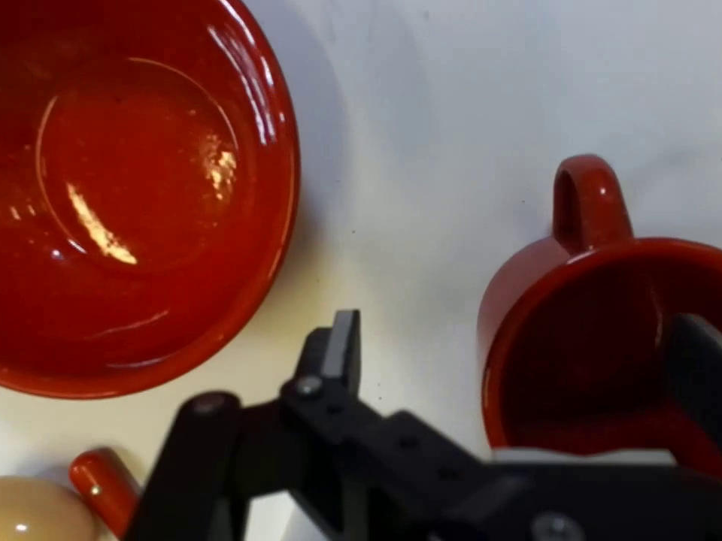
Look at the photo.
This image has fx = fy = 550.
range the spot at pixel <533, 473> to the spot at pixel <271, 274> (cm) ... 12.1
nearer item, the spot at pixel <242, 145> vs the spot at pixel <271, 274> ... spot at pixel <271, 274>
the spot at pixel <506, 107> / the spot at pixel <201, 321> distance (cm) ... 14.5
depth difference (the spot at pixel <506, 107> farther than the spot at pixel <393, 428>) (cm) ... 12.3
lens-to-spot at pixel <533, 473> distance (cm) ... 8.1
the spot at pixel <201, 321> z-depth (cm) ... 21.5
